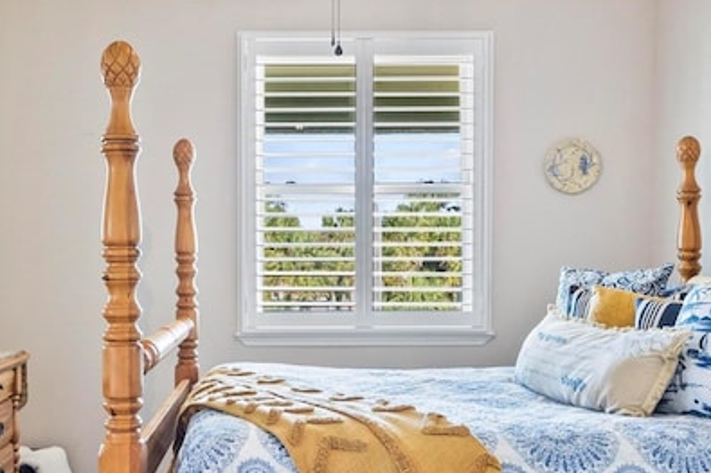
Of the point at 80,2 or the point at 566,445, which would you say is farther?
the point at 80,2

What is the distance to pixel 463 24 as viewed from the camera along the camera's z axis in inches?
148

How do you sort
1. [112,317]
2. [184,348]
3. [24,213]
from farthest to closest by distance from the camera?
[24,213] → [184,348] → [112,317]

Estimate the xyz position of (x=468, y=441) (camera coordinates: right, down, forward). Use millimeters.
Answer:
(265, 486, 1759)

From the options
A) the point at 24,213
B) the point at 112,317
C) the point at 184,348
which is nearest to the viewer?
the point at 112,317

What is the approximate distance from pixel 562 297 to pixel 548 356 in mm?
530

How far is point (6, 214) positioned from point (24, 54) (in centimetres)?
80

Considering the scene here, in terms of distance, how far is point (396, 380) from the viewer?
2.60 metres

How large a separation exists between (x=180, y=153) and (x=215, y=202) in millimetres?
771

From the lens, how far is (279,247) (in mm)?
3633

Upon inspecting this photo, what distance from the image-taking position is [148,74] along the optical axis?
3594mm

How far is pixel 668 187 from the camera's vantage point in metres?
3.72

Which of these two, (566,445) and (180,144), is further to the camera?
(180,144)

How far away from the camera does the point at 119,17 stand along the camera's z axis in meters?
3.59

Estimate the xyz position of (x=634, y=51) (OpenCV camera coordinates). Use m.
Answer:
(1.36, -0.91, 3.86)

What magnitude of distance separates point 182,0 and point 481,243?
6.25 ft

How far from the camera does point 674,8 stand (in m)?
3.72

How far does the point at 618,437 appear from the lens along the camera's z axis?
1.84 meters

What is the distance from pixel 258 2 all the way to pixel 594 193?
6.28ft

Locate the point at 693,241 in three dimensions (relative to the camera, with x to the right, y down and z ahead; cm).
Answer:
(142, 3, 330)

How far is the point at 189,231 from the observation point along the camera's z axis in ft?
9.34

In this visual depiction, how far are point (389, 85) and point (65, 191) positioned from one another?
1.70 m

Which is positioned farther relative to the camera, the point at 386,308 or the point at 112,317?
the point at 386,308
